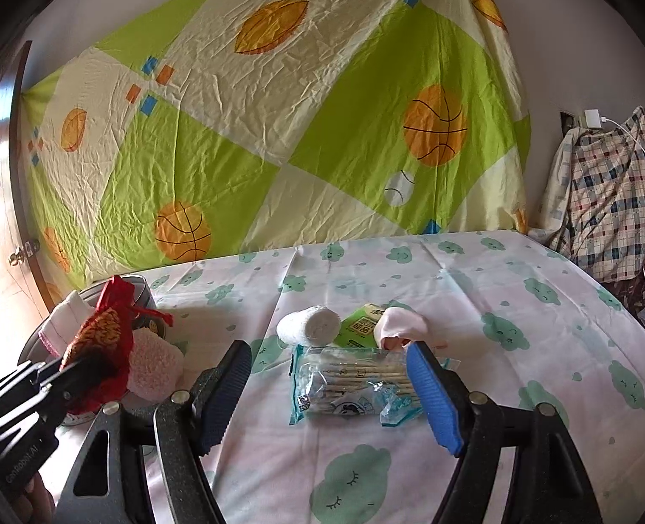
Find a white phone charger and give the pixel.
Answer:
(593, 118)

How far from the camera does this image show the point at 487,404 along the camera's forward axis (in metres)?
0.062

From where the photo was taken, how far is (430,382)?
0.082m

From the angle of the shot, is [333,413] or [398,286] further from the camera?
[398,286]

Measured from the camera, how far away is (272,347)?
0.836 ft

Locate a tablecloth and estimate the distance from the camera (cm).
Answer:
[515,289], 27.0 cm

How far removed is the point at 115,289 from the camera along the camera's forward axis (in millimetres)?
158

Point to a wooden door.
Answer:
(10, 220)

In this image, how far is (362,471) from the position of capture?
0.405ft

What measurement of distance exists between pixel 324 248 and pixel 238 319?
0.758 feet

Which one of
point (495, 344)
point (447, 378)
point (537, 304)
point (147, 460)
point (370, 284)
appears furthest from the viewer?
point (370, 284)

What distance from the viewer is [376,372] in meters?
0.162

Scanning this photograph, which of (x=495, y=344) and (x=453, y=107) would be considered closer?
(x=495, y=344)

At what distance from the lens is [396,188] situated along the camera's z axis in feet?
1.532

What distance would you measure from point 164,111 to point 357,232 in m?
0.472

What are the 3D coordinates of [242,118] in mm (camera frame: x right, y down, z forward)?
(-143, -258, 402)

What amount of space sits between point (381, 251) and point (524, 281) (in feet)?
0.803

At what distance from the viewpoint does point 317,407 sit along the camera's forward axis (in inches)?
6.32

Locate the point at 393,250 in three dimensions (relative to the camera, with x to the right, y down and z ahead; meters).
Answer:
(0.123, -0.021, 0.443)

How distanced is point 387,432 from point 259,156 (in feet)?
1.477
